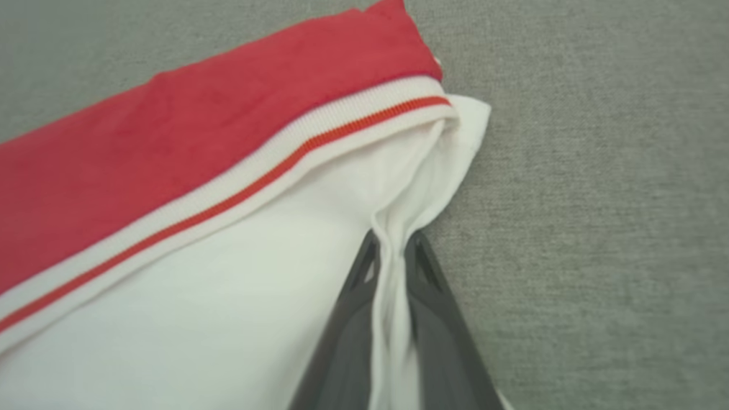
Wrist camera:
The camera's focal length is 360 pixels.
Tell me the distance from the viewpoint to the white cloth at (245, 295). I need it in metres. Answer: about 0.104 m
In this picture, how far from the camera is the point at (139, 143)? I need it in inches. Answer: about 5.5 in
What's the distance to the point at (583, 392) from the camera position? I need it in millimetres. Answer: about 78 mm
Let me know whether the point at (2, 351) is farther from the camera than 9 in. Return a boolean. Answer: false
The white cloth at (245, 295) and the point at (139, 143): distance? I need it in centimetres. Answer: about 8.1 cm
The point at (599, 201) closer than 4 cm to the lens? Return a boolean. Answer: false
